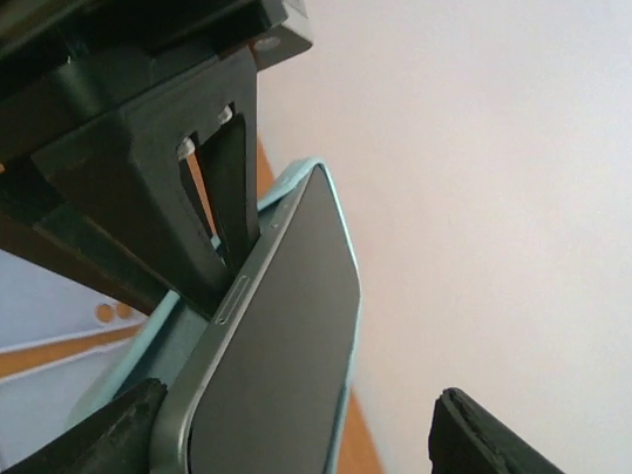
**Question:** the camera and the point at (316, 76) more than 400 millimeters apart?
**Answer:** yes

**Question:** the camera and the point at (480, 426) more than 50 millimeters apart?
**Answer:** yes

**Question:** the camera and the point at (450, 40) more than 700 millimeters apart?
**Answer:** no

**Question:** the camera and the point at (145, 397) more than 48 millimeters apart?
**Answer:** yes

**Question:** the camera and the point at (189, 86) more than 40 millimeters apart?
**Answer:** yes

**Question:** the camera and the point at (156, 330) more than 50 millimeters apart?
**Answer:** yes

